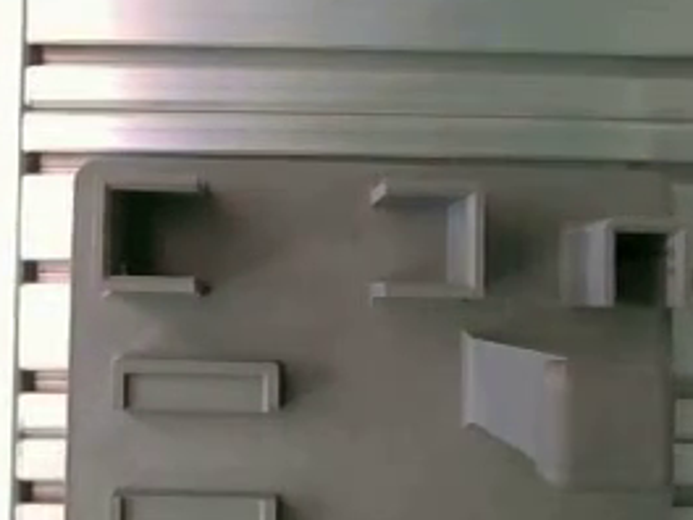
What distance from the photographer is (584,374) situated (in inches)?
9.51

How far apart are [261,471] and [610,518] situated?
128mm

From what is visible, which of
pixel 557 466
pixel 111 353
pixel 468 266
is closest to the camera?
pixel 557 466

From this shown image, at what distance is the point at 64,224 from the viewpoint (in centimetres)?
37.6

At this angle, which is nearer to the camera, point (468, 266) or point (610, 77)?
point (468, 266)

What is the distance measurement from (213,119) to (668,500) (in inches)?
8.51

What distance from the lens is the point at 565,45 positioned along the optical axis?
39.3cm

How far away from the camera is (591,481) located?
24.0 centimetres

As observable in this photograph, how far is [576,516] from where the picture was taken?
38.2cm

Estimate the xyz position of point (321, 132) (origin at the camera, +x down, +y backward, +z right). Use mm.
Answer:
(-47, -385, -9)

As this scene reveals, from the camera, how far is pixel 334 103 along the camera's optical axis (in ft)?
1.265

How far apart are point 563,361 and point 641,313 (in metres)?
0.150

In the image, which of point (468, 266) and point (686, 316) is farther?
point (686, 316)

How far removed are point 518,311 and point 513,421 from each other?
2.82 inches

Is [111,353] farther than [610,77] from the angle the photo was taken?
No

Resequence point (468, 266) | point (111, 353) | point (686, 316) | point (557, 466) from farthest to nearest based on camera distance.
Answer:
point (686, 316) > point (111, 353) > point (468, 266) > point (557, 466)

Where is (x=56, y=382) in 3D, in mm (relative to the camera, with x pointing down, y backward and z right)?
(45, -377, -106)

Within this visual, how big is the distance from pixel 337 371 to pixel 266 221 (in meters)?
0.060

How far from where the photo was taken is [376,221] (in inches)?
14.88

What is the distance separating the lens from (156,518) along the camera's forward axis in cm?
36.0

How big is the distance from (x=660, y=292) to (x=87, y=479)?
8.25 inches

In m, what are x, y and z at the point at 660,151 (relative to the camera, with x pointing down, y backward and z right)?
(-0.041, -0.395, 0.117)

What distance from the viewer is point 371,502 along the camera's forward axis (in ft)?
1.232
